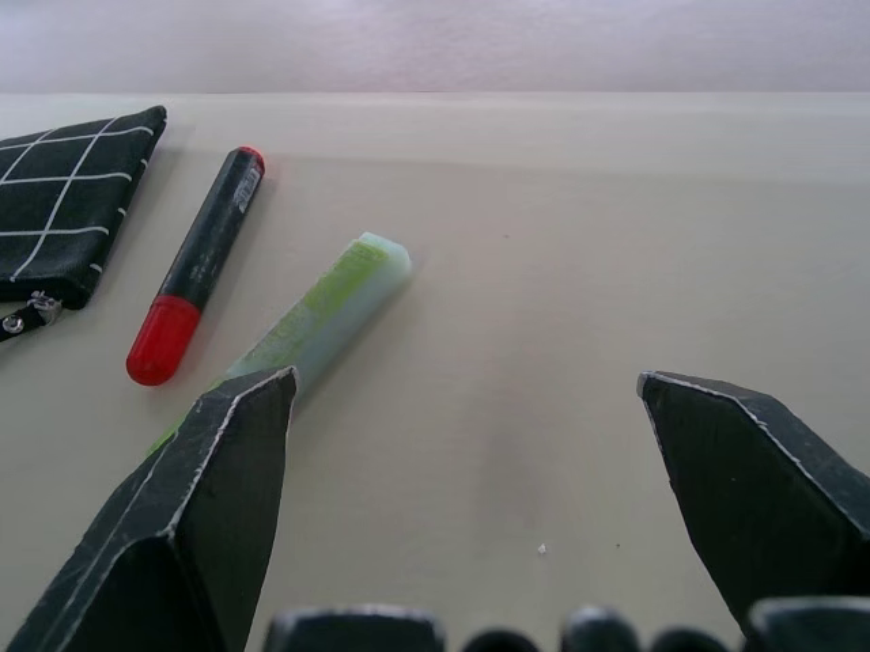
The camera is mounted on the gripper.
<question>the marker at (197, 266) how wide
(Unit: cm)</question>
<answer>1.8 centimeters</answer>
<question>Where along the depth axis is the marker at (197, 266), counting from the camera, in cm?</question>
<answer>21.3 centimeters</answer>
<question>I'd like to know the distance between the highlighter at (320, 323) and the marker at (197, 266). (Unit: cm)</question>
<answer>6.5 centimeters</answer>
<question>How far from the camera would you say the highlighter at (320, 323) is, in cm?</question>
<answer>18.6 centimeters</answer>
